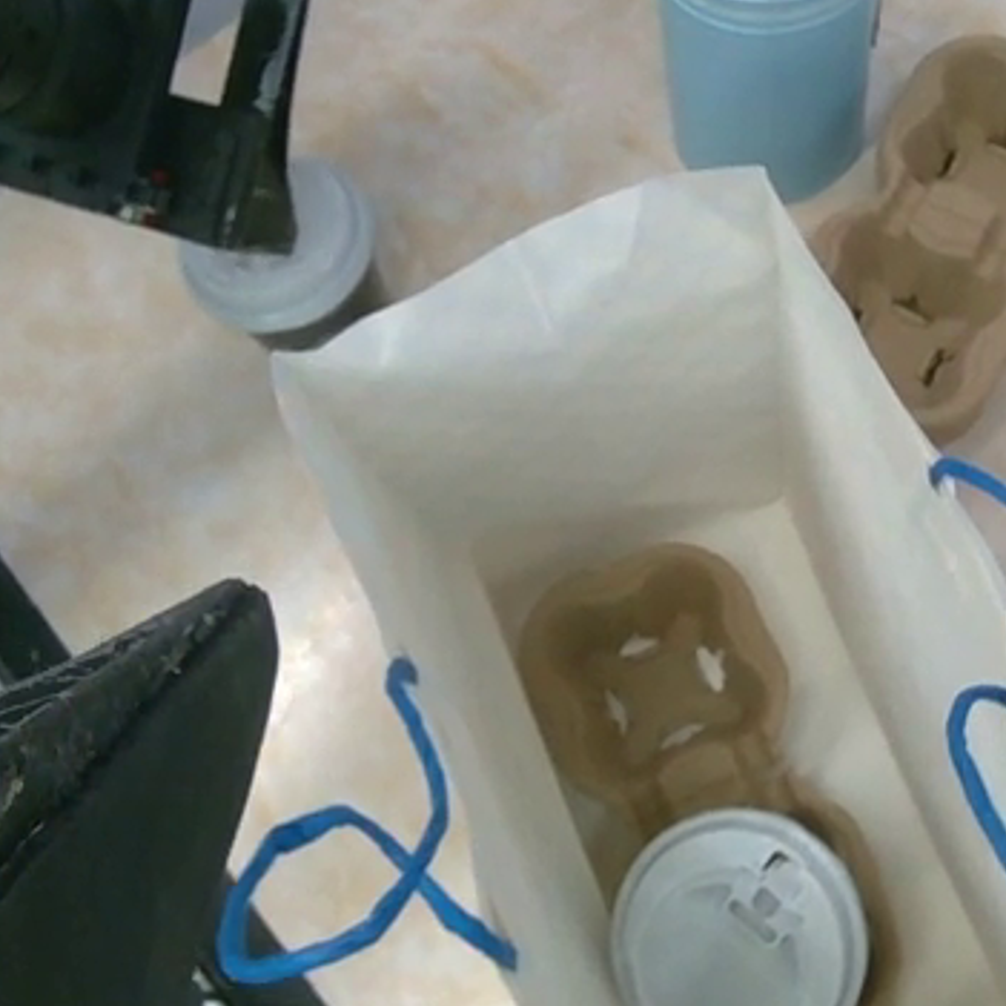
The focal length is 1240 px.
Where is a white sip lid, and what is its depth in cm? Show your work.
Position in the image: (738, 901)
Edges: (611, 947), (866, 947)
Apparent size = 866 - 611 = 255 px
Physical size ≈ 8.8 cm
Distance = focal length * physical size / apparent size = 1240 * 8.8 / 255 = 42.8 cm
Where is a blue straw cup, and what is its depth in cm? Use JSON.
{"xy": [760, 53], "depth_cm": 56.1}
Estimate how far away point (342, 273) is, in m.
0.564
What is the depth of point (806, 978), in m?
0.418
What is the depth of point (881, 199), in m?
0.586
